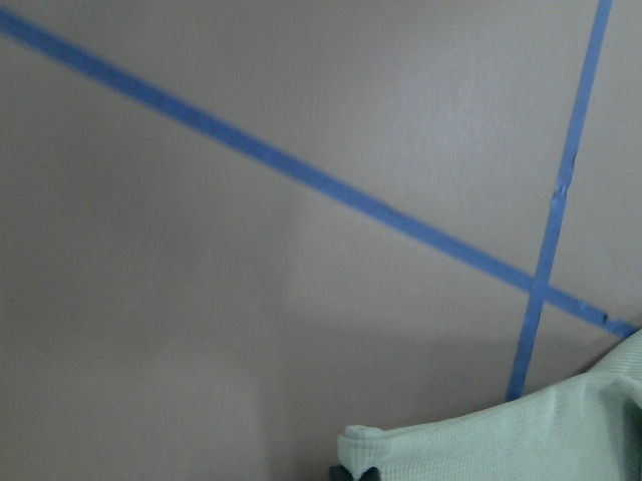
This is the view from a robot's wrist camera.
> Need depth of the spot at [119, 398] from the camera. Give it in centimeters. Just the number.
17.4
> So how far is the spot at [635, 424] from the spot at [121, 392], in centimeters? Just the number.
25.5
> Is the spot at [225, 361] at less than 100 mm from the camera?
No.
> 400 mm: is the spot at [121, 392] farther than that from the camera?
No.
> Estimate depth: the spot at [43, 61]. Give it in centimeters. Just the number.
17.6
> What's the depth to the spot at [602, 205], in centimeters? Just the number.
24.6
